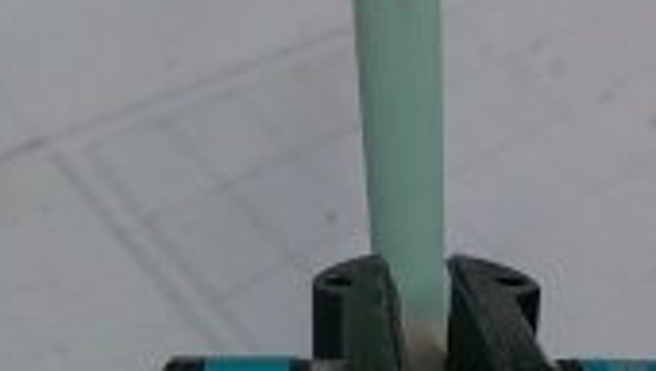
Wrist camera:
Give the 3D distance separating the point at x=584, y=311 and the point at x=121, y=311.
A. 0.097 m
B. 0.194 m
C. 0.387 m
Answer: A
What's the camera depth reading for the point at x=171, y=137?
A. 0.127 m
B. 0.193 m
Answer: B
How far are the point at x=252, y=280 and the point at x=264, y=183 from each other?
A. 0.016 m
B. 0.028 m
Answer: B
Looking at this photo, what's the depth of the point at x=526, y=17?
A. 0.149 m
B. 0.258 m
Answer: B
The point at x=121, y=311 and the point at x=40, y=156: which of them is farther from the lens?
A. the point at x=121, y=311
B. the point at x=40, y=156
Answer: B
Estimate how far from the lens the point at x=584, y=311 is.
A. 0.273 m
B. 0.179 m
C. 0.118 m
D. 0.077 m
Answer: B
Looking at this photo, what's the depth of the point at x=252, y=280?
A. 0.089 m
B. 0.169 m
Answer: B
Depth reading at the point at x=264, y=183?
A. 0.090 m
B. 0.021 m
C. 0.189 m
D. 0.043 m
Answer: C
